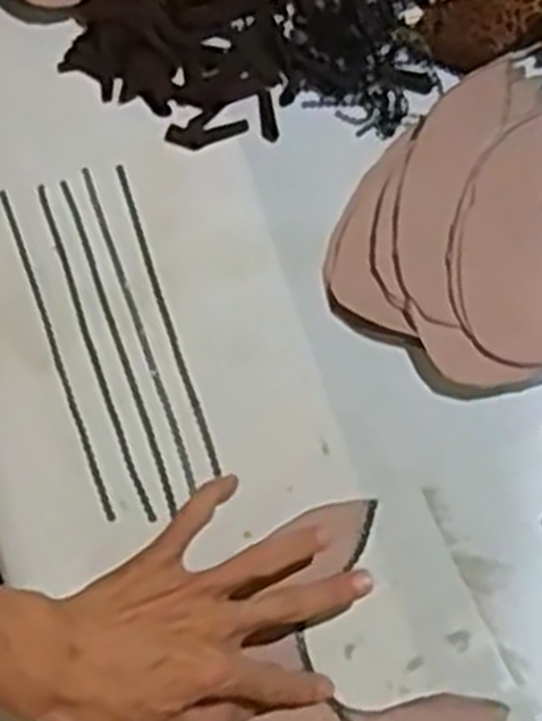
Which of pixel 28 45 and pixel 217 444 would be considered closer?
pixel 217 444

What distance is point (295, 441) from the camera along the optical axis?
65.6 centimetres

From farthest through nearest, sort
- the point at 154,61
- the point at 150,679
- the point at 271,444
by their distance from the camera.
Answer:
the point at 154,61 → the point at 271,444 → the point at 150,679

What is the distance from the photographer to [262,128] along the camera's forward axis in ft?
2.36

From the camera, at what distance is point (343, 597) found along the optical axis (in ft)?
1.95

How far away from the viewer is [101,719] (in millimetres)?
524

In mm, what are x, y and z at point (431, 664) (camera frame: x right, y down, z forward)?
(93, 175, 619)

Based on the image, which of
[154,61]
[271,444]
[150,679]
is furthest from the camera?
[154,61]

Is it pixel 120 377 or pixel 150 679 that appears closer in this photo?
pixel 150 679

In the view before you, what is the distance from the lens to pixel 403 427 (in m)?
0.65

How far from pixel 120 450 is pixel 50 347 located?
8.4 centimetres

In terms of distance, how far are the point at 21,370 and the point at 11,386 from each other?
12mm

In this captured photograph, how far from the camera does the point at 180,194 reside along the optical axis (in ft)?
2.33

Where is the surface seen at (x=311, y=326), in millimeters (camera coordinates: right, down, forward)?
(26, -22, 675)

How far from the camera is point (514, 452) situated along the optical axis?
2.130 ft

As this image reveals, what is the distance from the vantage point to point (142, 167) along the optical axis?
71.3 centimetres

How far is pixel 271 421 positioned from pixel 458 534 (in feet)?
0.43

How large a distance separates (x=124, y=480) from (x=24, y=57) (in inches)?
12.27

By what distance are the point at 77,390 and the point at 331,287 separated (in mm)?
176

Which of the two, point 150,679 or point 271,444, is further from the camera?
point 271,444

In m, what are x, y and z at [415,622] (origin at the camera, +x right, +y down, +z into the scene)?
(0.085, 0.152, 0.625)

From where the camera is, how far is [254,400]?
66.7 cm

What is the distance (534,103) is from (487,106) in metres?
0.03
